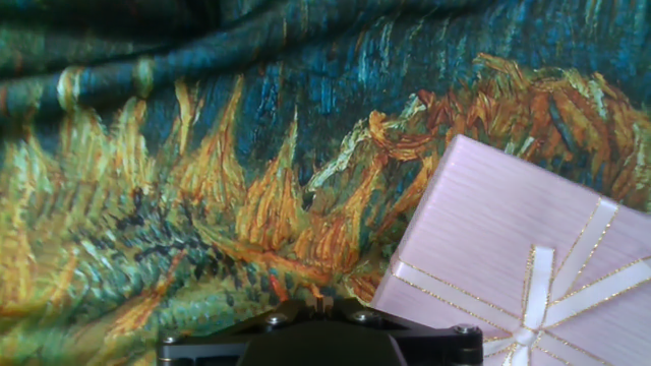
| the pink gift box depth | 22 cm. |
